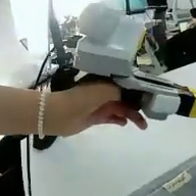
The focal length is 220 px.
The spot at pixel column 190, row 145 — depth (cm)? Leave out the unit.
32.9
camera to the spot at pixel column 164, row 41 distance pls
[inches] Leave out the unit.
88.2
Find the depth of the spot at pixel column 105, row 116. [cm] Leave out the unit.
28.5
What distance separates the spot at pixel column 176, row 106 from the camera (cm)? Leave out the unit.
22.6
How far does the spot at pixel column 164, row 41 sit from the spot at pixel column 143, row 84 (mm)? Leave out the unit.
2196
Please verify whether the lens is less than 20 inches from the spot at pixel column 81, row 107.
Yes.
